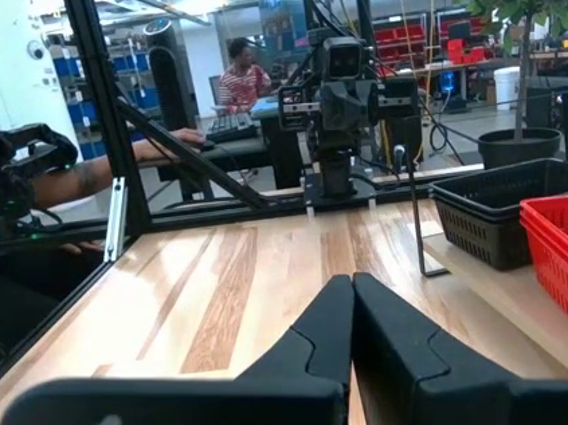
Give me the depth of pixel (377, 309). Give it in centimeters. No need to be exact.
Roughly 8 centimeters from the viewpoint.
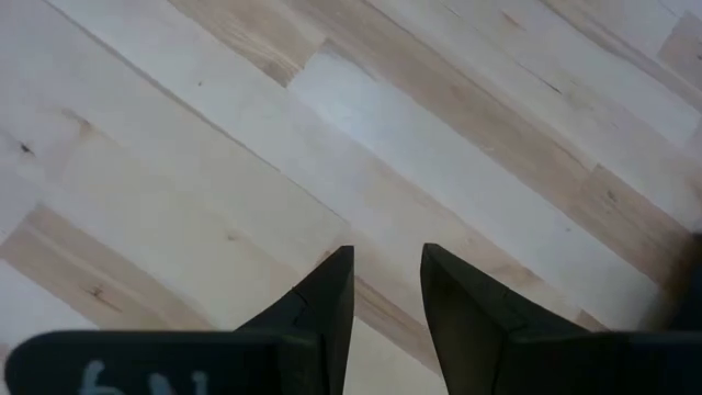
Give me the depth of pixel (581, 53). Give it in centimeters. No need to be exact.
Roughly 24 centimeters from the viewpoint.
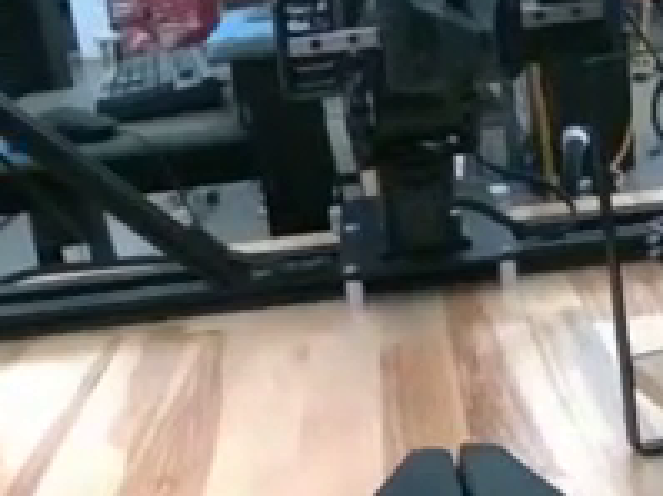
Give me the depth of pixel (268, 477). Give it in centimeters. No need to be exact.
Roughly 52 centimeters from the viewpoint.
